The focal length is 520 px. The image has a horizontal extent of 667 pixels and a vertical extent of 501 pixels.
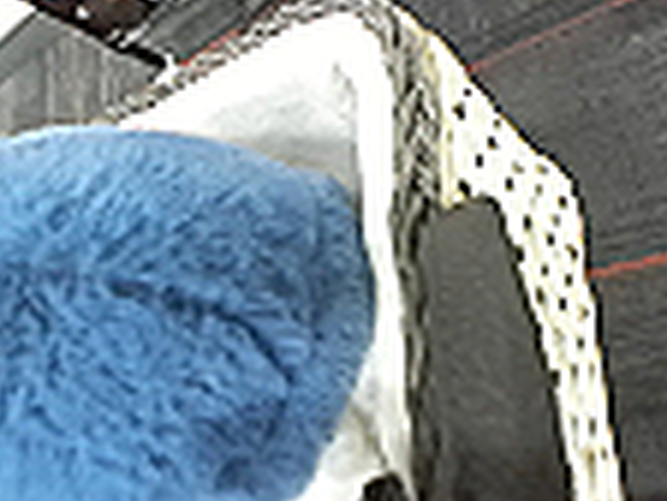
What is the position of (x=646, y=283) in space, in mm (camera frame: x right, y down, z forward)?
(359, 38, 584)

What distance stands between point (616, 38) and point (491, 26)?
169 millimetres

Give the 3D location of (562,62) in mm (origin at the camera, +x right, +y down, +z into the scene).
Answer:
(299, -244, 665)

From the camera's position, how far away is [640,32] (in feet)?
2.019

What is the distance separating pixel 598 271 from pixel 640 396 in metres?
0.148

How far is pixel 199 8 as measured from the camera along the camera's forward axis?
110.7 centimetres

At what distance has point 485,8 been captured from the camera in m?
0.736

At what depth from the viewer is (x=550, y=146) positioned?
0.662m

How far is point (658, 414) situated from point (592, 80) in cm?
40.5

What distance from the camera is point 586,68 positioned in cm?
64.7

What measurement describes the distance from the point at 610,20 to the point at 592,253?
0.965 ft

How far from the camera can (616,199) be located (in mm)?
612

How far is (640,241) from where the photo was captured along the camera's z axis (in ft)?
1.944

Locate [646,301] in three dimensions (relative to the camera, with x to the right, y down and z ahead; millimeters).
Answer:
(358, 58, 582)

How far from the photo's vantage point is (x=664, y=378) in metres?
0.564

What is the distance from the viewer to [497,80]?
0.714 metres
